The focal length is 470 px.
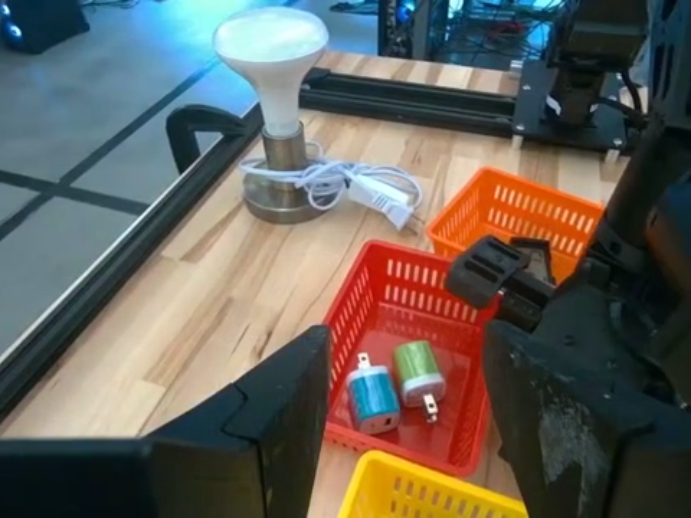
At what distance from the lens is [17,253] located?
1.664m

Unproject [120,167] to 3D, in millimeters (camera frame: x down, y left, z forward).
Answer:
(-384, 945, 2007)

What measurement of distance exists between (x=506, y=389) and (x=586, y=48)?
0.471 meters

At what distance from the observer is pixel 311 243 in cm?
44.2

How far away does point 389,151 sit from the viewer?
1.784 feet

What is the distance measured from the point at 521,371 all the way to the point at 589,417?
2.0 cm

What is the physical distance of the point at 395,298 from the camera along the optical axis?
1.231 ft

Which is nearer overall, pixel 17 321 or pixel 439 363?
pixel 439 363

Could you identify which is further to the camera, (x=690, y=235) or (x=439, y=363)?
(x=439, y=363)

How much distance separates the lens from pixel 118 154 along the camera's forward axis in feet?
6.825

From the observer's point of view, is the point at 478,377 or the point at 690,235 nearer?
the point at 690,235

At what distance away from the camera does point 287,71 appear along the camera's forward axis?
1.200ft

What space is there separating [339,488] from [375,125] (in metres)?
0.432

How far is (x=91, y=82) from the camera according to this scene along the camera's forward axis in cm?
260.0

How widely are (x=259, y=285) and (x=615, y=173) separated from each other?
0.399 metres

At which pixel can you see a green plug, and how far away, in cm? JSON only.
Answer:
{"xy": [418, 370], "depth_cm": 30.6}

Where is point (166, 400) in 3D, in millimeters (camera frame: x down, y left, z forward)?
(101, 127, 336)

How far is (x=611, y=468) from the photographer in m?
0.058

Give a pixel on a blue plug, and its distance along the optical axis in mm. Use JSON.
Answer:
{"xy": [372, 396], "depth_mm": 295}
